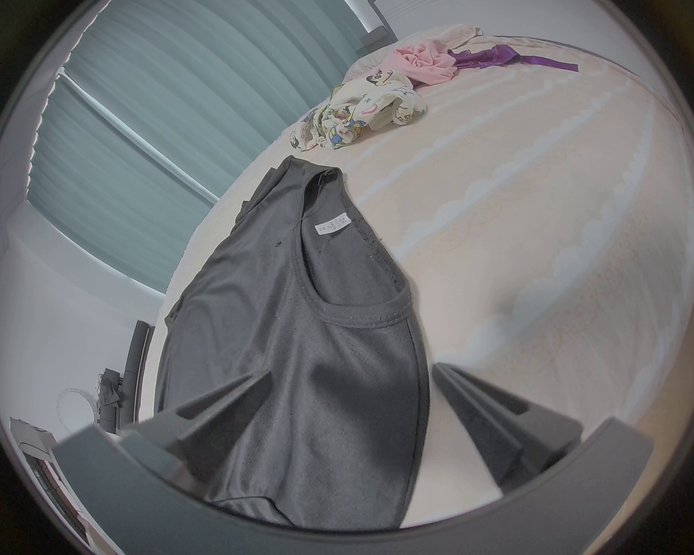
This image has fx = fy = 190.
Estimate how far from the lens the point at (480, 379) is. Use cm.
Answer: 6.4 centimeters.
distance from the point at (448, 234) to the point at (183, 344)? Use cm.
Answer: 45.5 centimeters.
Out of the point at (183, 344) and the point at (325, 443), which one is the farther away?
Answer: The point at (183, 344).
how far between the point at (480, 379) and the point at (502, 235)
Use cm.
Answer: 7.9 centimeters.
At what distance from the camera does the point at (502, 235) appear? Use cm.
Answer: 8.7 centimeters.
